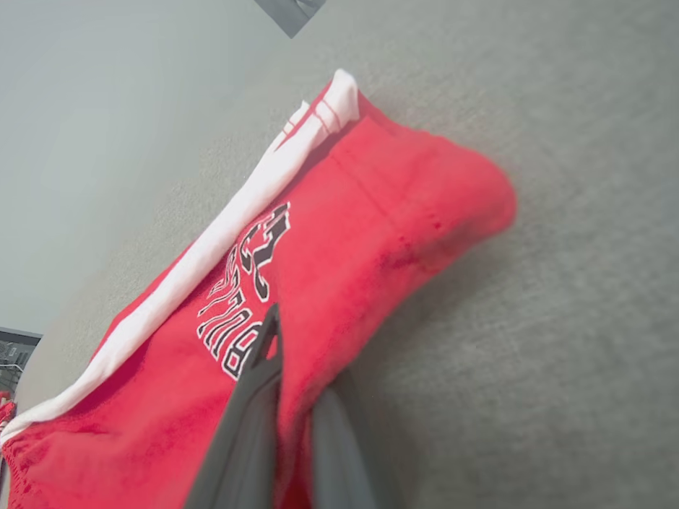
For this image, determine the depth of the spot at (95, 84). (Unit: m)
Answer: 0.470 m
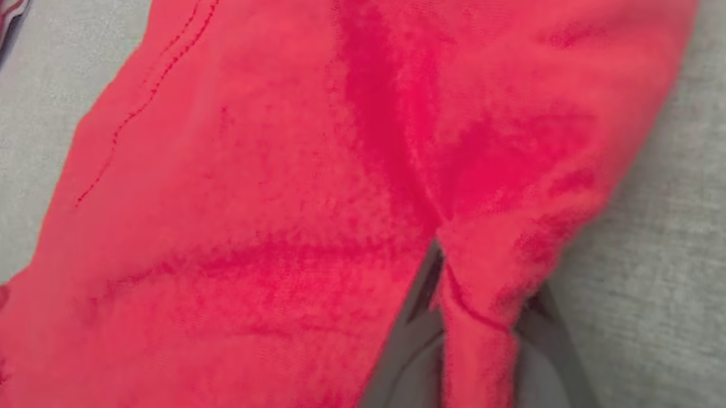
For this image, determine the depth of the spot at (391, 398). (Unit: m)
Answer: 0.067 m
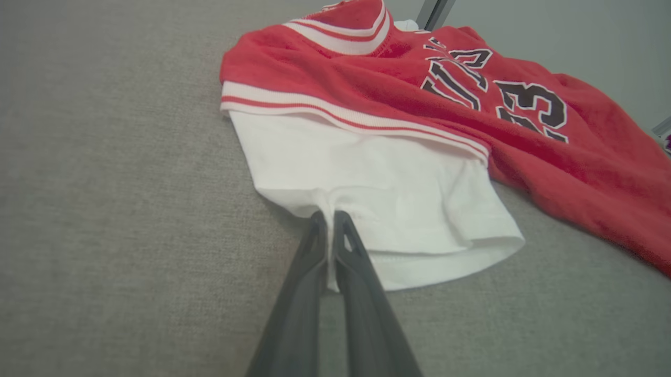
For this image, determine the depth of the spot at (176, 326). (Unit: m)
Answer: 0.093 m
